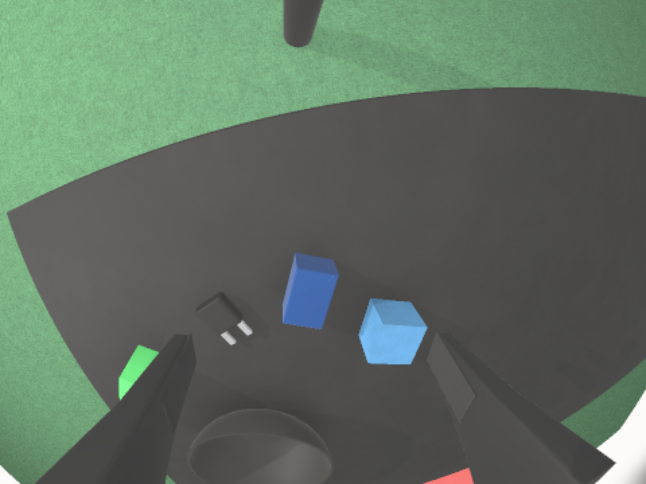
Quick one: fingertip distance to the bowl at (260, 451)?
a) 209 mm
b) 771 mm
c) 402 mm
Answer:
c) 402 mm
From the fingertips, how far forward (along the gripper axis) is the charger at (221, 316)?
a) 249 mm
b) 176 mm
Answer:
b) 176 mm
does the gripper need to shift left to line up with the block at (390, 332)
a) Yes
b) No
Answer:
b) No
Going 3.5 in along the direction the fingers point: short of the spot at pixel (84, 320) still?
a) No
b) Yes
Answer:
b) Yes
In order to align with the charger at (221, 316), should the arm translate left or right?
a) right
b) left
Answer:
b) left
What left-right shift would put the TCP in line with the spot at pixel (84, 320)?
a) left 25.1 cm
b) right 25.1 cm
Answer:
a) left 25.1 cm
